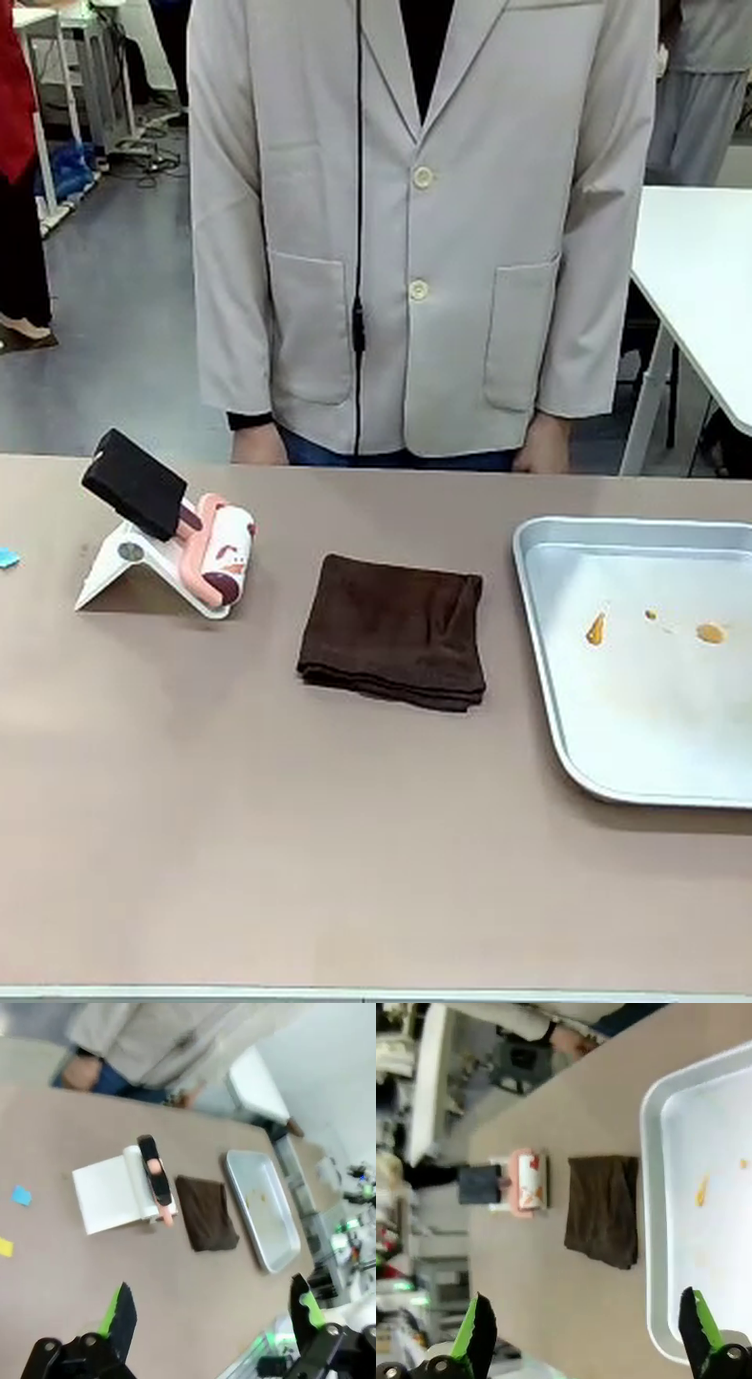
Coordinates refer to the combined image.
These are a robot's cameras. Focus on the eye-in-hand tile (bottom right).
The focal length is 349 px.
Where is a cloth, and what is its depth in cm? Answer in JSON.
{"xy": [602, 1209], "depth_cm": 53.0}
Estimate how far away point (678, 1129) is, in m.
0.427
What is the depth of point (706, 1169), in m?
0.392
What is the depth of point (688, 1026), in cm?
40.8
